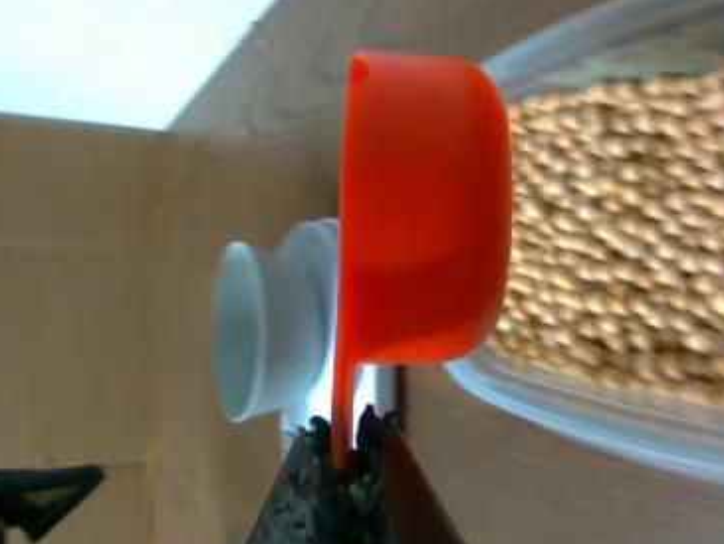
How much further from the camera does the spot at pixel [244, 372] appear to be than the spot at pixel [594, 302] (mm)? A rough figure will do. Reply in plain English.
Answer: I'd say 273 millimetres.
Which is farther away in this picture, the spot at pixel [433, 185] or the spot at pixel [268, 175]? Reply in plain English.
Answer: My answer is the spot at pixel [268, 175].
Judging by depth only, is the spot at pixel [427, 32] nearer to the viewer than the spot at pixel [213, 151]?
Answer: Yes
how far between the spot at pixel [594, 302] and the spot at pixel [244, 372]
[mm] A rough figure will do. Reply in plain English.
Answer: About 322 millimetres.
